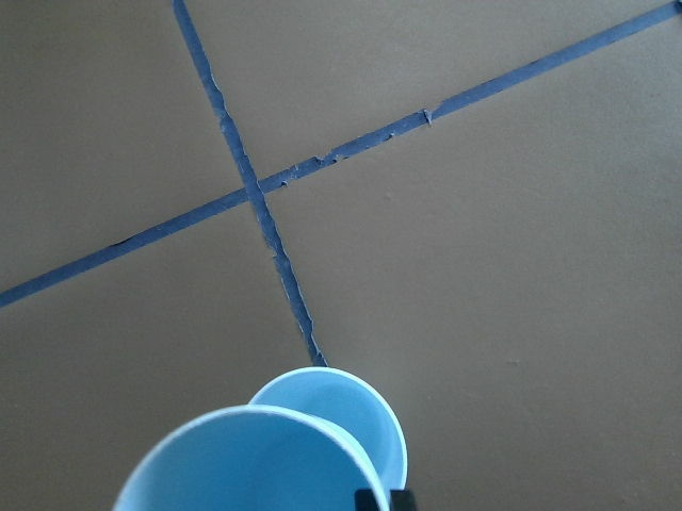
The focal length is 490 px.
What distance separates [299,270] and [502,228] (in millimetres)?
129

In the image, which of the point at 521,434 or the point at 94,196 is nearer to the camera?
the point at 521,434

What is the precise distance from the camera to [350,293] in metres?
0.308

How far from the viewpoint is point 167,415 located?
0.306 m

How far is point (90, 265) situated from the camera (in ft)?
1.082

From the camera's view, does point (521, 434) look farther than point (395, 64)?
No

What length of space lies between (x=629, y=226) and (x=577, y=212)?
0.031 metres

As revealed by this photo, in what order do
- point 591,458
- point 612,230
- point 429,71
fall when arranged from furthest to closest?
point 429,71 > point 612,230 > point 591,458

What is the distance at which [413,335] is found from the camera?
299 millimetres

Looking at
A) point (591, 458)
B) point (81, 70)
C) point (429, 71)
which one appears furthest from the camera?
point (81, 70)

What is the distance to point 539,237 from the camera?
0.992ft

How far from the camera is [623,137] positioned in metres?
0.308

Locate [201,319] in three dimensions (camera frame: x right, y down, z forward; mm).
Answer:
(-90, 42, 315)

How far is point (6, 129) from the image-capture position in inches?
14.03

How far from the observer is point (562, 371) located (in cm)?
28.7

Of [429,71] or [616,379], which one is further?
[429,71]

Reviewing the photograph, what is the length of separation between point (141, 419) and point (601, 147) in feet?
1.098

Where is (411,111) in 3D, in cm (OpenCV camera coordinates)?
(4.6, -9.5, 32.6)

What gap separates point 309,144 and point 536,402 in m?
0.213

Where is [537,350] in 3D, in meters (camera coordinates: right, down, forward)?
(0.115, 0.057, 0.290)

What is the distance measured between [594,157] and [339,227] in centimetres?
16.5

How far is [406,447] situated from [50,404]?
0.745ft

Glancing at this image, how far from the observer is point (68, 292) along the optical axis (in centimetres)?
32.8
